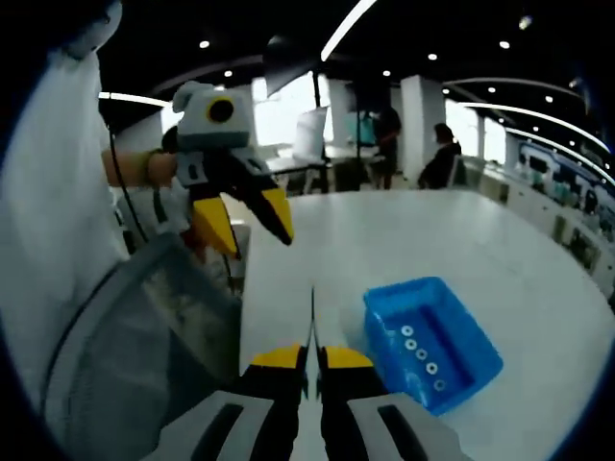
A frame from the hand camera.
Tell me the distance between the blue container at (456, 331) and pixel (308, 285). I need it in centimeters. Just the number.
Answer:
24.1
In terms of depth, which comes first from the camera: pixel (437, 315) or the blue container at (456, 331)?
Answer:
blue container at (456, 331)
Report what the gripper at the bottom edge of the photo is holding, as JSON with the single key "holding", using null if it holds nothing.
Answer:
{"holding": null}
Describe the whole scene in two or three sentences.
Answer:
A gripper with yellow-marked fingers points over a white table, where a blue bin holds a few small white rings. Another yellow-tipped gripper is raised at the left, near a person's arm and a greyish bin. Behind the table is a large room with a dark ceiling, bright lights, windows and a few people.
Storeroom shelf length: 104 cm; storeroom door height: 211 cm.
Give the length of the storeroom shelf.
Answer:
104 cm
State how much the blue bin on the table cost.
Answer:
The photo doesn't show what the blue bin cost, so I can't tell.
